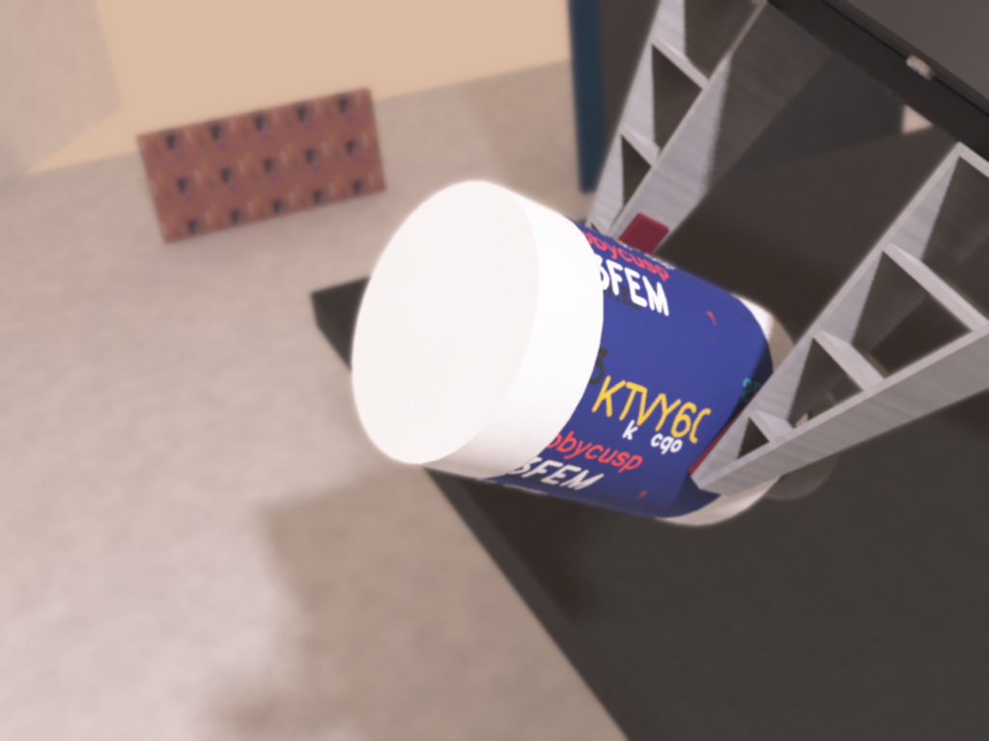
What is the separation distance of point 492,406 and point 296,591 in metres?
1.677

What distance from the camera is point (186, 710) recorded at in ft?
5.138

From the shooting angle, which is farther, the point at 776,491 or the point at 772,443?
the point at 776,491

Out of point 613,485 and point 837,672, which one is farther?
point 837,672

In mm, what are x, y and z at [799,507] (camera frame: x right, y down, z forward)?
(137, 61, 481)

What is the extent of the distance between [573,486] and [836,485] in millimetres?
329

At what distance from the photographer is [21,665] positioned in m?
1.687

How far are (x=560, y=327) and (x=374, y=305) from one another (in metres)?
0.047

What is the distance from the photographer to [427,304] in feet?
0.629

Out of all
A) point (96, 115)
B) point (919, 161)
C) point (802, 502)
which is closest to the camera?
point (802, 502)

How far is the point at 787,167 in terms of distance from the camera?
0.869 meters

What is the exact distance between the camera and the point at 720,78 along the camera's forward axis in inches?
8.42

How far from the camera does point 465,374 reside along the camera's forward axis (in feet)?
0.587

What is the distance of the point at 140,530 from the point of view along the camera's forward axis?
1.975 m

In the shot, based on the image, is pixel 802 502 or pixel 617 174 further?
pixel 802 502

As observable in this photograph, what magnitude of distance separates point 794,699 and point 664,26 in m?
0.256

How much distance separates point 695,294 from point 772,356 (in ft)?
0.075

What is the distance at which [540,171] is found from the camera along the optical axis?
3532 mm

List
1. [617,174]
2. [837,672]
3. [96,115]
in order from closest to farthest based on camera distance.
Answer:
1. [617,174]
2. [837,672]
3. [96,115]

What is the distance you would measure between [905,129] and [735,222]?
3.070m

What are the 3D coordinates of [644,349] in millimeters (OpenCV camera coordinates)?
(26, -4, 186)

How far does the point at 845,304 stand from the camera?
18.2 centimetres

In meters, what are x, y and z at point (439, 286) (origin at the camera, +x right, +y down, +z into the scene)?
(-0.010, -0.015, 0.190)
